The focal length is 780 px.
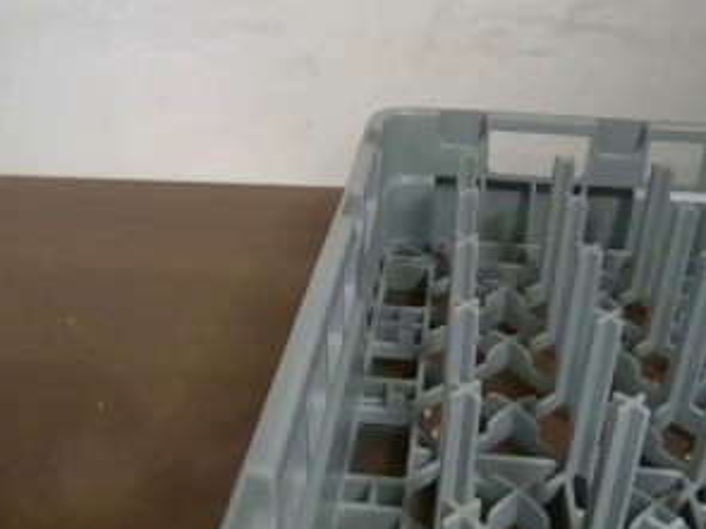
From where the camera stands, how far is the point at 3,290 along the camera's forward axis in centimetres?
48.6

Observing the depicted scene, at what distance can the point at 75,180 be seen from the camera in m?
0.63

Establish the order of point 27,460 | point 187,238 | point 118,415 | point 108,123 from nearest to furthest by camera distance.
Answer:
point 27,460, point 118,415, point 187,238, point 108,123

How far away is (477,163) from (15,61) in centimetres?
36.7

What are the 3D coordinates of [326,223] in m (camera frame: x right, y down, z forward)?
(-0.019, -0.029, 0.569)

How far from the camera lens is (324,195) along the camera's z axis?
0.61m

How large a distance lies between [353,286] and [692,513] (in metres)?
0.17

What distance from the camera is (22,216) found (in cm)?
57.5

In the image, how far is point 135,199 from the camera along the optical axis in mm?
601

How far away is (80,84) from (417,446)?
1.372 ft

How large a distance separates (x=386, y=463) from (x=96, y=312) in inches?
8.46

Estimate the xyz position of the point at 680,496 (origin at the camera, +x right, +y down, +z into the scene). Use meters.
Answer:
(0.136, 0.096, 0.315)

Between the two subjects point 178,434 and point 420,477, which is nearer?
point 420,477

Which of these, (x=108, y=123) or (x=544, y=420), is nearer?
(x=544, y=420)

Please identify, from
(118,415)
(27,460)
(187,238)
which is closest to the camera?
(27,460)

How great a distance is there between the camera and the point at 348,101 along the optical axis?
1.941 feet

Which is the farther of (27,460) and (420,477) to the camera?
(27,460)

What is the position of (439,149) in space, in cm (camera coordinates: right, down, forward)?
(5.2, -6.9, 46.9)

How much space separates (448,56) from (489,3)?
0.152 ft

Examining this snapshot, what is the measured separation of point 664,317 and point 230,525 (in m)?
0.31

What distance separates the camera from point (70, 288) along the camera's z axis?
19.25 inches

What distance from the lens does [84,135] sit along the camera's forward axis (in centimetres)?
62.2

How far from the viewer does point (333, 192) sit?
0.62 metres
